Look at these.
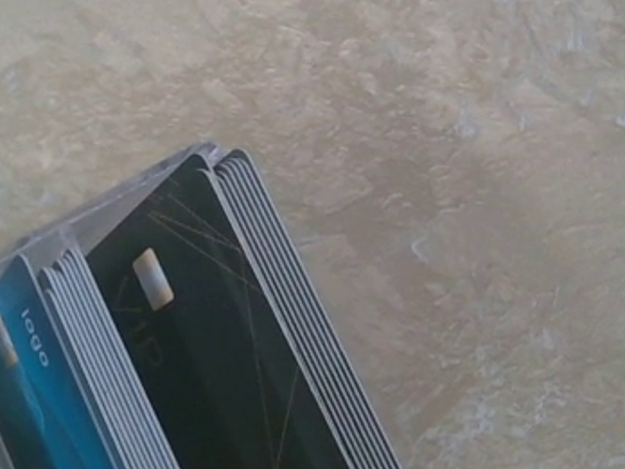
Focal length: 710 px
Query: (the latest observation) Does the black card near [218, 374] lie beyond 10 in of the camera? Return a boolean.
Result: False
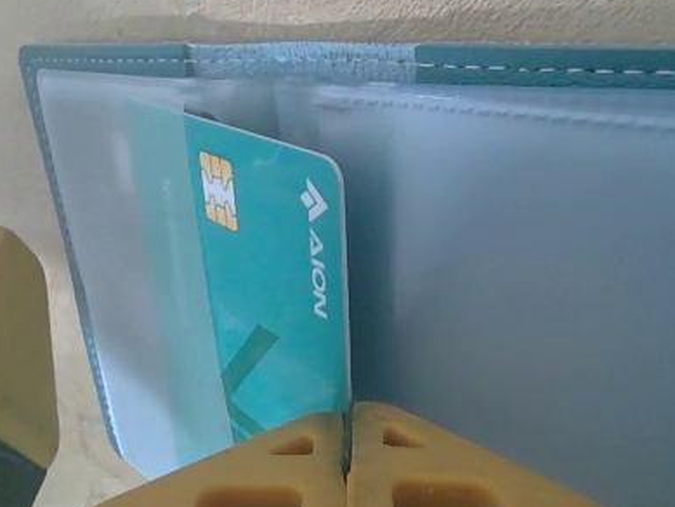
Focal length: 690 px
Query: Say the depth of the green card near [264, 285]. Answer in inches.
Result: Depth: 4 in.
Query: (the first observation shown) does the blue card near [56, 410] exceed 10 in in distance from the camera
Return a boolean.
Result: False
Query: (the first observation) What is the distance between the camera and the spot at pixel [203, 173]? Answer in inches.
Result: 5 in, roughly.
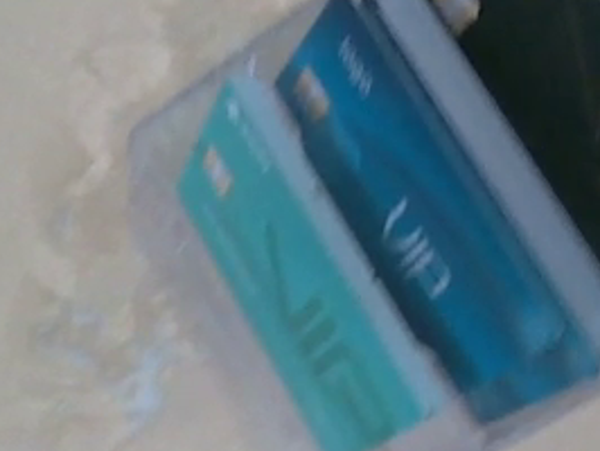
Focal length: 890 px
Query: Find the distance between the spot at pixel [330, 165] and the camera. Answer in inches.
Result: The spot at pixel [330, 165] sits about 8 in away.
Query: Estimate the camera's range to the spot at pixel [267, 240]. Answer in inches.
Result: About 8 in.
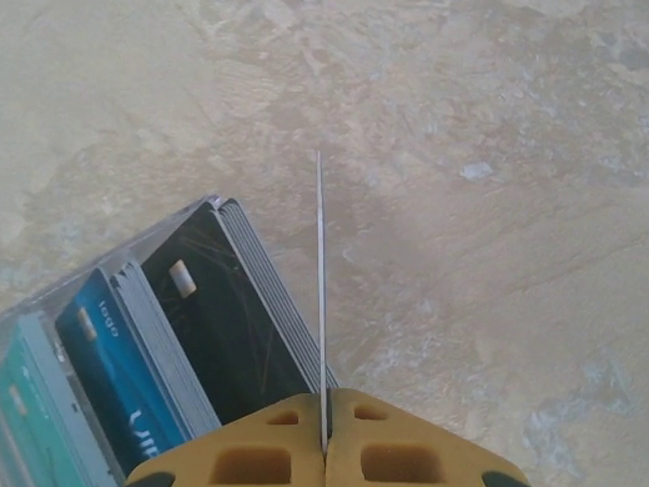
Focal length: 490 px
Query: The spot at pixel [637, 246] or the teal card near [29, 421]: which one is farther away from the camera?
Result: That would be the spot at pixel [637, 246].
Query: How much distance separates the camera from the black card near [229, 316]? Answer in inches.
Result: The camera is 6 in from the black card near [229, 316].
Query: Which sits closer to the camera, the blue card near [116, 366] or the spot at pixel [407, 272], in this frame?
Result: It's the blue card near [116, 366].
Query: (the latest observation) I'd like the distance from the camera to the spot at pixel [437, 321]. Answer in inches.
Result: It's 9 in away.
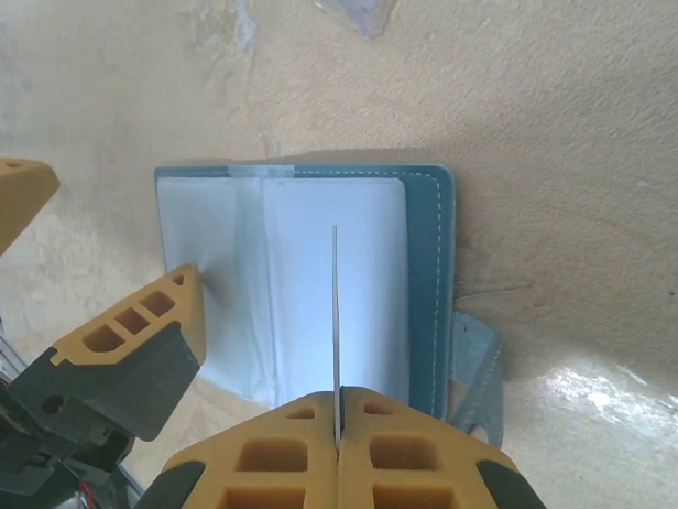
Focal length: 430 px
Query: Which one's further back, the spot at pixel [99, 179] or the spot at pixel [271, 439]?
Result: That's the spot at pixel [99, 179].
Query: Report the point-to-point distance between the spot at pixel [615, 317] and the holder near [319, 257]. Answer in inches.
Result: Straight line: 3 in.
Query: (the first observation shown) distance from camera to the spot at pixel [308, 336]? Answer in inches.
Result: 5 in from the camera.
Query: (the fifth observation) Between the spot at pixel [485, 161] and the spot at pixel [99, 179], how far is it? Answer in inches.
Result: Around 10 in, point to point.
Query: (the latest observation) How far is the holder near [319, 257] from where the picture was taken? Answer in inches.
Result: 6 in or so.
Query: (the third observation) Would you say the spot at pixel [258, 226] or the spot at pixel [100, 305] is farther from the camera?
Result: That would be the spot at pixel [100, 305].
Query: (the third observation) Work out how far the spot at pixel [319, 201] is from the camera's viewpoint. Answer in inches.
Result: I'd estimate 7 in.
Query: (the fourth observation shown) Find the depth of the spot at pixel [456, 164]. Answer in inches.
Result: Approximately 9 in.
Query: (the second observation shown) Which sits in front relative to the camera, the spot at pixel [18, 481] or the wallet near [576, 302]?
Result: The nearer one is the wallet near [576, 302].
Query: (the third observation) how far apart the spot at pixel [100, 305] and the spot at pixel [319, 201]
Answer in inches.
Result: Around 3 in.
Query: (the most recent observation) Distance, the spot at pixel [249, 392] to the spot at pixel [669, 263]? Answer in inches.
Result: Roughly 6 in.
